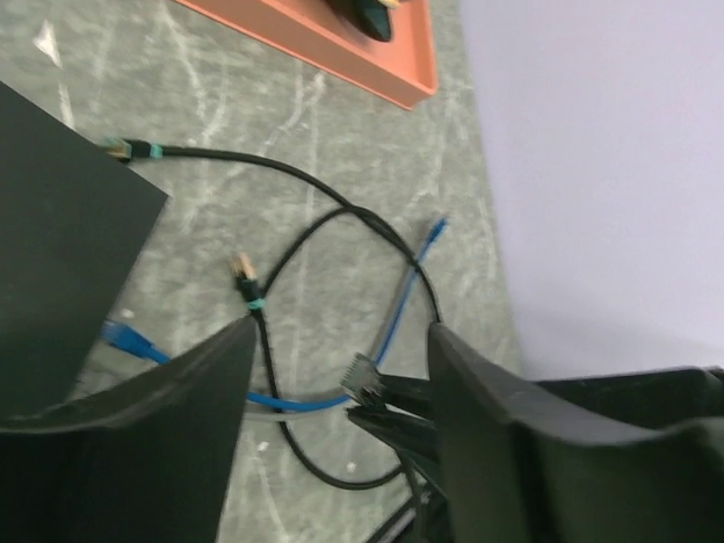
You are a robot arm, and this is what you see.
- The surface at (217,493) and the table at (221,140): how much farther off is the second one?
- 9.3 inches.
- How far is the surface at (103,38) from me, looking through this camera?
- 11.1 inches.
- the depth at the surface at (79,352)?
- 9.1 inches.
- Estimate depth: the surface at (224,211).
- 13.3 inches.
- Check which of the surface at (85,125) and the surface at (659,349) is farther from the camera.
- The surface at (659,349).
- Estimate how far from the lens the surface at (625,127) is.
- 25.1 inches.
